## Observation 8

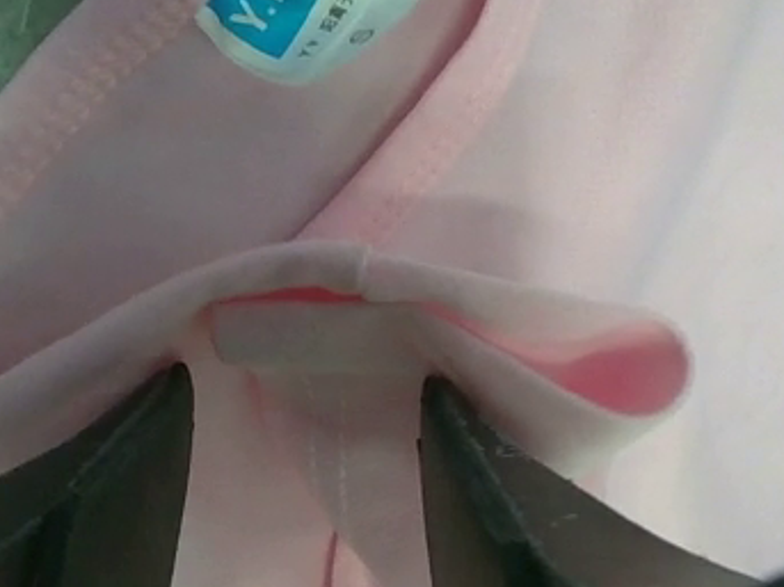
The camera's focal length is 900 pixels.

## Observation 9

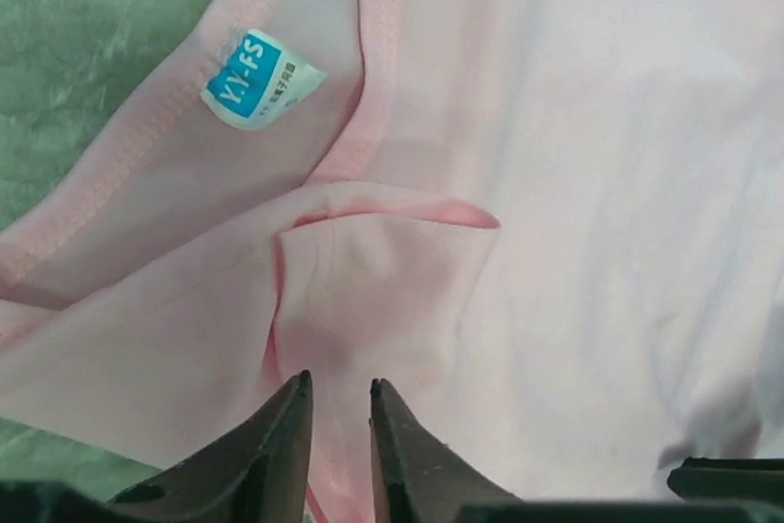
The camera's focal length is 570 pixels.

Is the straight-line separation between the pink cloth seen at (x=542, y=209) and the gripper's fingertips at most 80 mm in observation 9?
Nope
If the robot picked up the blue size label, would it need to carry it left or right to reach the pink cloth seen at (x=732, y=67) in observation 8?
right
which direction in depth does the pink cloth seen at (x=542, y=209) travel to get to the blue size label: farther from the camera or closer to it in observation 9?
closer
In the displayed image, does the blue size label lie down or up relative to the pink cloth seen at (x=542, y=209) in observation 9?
up
